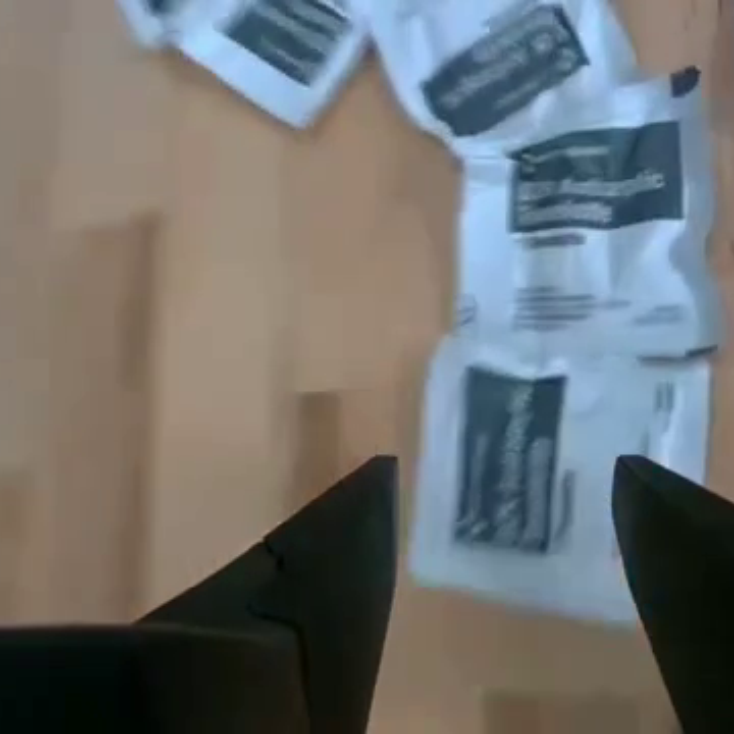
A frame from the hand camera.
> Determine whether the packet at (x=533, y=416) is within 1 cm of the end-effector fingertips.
no
